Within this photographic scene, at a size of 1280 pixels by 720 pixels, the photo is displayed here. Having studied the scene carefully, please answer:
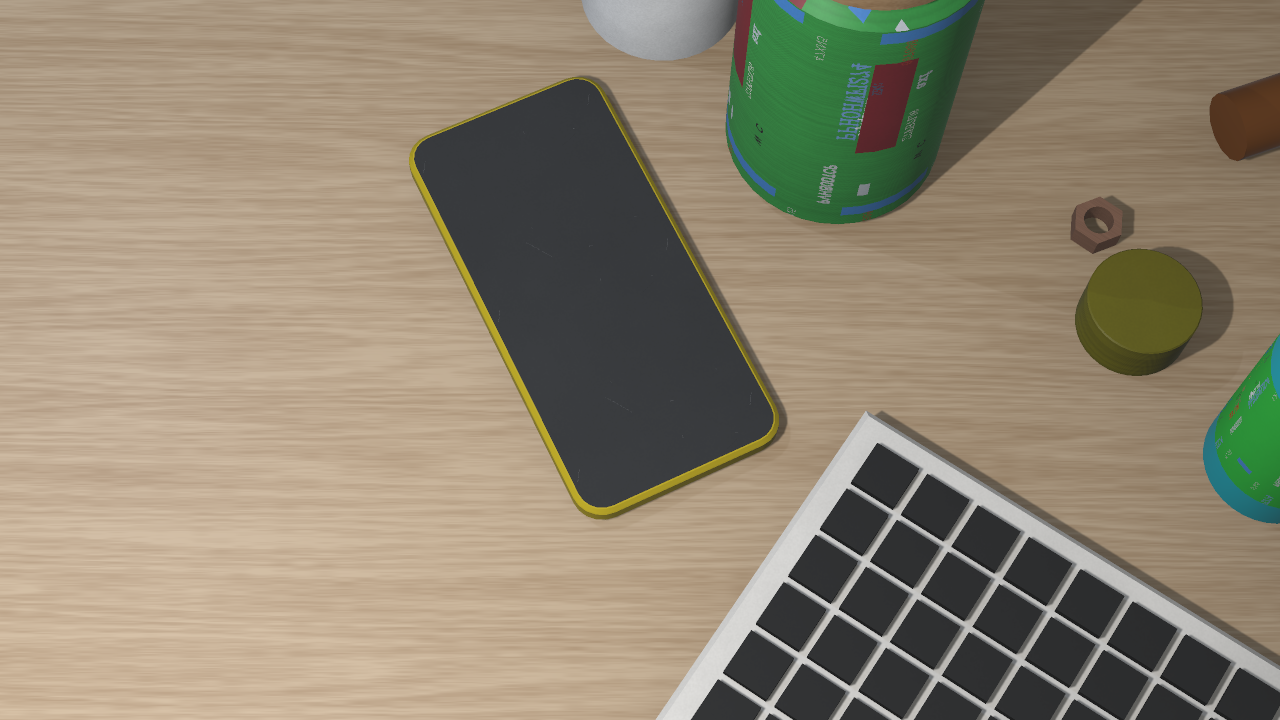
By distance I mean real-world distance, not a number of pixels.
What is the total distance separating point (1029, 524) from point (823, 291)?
0.109m

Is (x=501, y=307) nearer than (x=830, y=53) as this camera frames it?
No

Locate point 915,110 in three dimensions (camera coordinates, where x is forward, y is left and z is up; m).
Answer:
(0.640, -0.087, 0.079)

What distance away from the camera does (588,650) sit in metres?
0.650

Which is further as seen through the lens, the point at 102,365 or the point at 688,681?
the point at 102,365

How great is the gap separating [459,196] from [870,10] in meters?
0.180

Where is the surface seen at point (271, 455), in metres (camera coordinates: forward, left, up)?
(0.674, 0.123, -0.032)

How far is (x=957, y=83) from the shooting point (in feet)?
2.155

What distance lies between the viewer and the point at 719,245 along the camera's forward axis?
70.7 centimetres

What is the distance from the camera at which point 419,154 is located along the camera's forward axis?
0.710 metres

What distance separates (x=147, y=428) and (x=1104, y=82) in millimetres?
360

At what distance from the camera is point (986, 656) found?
634 millimetres

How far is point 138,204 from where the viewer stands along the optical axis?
0.710 meters

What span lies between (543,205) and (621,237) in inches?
1.17

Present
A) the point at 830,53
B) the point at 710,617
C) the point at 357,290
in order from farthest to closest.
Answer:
1. the point at 357,290
2. the point at 710,617
3. the point at 830,53

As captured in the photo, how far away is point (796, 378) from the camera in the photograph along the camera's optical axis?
27.08 inches

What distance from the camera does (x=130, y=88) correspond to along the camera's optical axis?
2.388ft
